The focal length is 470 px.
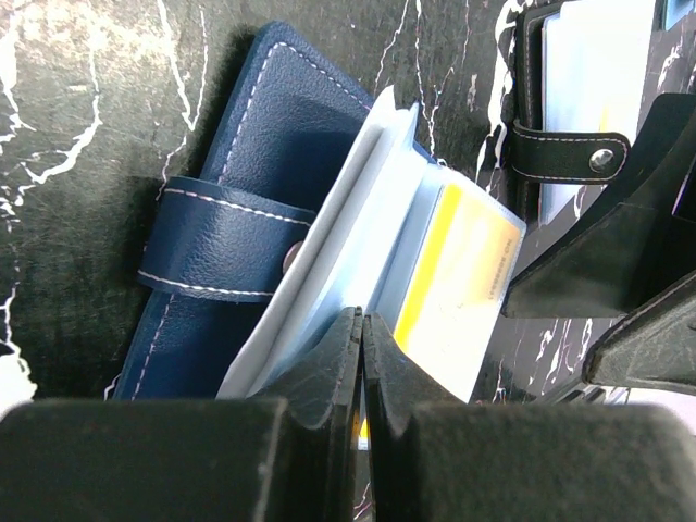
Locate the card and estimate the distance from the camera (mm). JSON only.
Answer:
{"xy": [459, 261], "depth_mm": 159}

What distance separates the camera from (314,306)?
0.111 meters

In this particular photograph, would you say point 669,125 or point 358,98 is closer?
point 358,98

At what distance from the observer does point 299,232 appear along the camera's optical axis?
10.9 centimetres

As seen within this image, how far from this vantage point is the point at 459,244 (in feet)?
0.516

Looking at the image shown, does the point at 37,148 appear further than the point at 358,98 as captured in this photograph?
No

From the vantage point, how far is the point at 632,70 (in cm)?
26.9

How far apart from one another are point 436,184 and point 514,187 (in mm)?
91

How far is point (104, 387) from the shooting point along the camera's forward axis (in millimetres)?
100

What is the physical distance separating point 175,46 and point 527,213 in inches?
7.37

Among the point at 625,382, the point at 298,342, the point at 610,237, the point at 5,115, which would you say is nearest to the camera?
the point at 5,115

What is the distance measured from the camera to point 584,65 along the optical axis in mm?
221

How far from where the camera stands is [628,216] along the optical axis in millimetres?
188

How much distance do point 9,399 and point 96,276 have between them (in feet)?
0.086

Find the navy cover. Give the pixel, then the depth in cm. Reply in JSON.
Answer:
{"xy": [273, 131], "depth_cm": 11.0}

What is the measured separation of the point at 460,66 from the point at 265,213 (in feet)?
0.342

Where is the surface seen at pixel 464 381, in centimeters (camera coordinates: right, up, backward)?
(4.5, -4.6, -17.8)

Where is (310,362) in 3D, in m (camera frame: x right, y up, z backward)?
(-0.008, -0.021, -0.099)

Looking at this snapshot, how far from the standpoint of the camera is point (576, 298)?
19.6 cm
